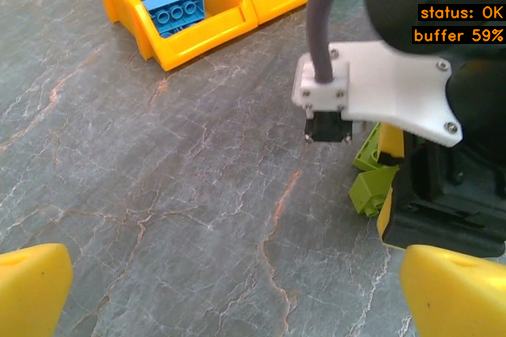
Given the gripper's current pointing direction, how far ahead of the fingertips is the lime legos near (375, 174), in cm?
around 14.0 centimetres

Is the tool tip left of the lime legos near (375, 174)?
yes

